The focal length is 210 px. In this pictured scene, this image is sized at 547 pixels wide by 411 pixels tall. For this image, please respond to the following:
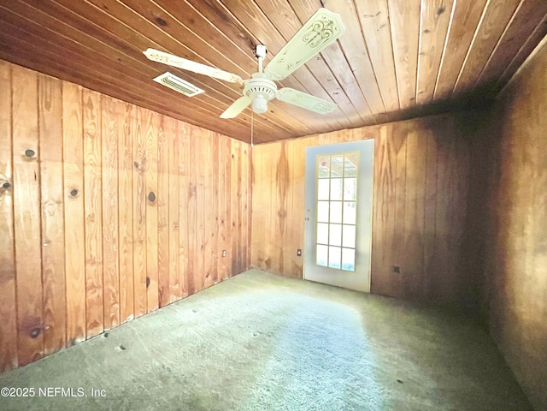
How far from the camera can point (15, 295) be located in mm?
1489

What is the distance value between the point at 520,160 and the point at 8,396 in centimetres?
364

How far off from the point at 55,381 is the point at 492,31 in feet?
11.1

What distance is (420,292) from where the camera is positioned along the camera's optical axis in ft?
8.11

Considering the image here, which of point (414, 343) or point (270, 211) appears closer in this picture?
point (414, 343)

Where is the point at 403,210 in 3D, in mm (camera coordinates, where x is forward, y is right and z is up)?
(2572, 1575, -57)

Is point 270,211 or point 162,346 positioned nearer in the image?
point 162,346

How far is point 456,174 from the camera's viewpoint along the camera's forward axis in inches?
90.1

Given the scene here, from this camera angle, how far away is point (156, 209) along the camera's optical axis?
235 cm

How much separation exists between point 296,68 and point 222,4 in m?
0.44

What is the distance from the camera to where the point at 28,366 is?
151 centimetres

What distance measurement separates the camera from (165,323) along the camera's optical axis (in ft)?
6.85

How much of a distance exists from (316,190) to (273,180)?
75 centimetres

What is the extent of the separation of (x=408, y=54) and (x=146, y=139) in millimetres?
2370

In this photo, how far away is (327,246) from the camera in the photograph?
3045 millimetres

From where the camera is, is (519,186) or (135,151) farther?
(135,151)

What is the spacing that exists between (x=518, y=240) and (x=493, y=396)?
3.28 feet

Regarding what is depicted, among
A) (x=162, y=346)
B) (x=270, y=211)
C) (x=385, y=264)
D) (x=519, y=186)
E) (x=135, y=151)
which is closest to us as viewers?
(x=519, y=186)

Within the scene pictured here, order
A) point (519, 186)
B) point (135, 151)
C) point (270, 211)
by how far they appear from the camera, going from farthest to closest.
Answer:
point (270, 211) > point (135, 151) > point (519, 186)

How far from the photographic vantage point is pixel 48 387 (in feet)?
4.47

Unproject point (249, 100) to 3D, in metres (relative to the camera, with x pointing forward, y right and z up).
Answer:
(1.43, -0.16, 0.70)

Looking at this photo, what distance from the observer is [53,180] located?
165 centimetres

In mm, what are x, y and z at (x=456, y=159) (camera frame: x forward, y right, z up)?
(2291, 1973, 492)
